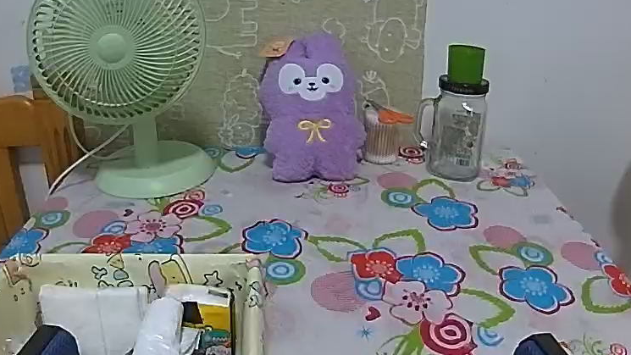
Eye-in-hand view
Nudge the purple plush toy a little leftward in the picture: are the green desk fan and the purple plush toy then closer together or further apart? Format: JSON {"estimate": "closer together"}
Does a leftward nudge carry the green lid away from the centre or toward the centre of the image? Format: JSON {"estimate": "toward the centre"}
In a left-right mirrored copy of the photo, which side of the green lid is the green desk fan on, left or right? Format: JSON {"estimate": "right"}
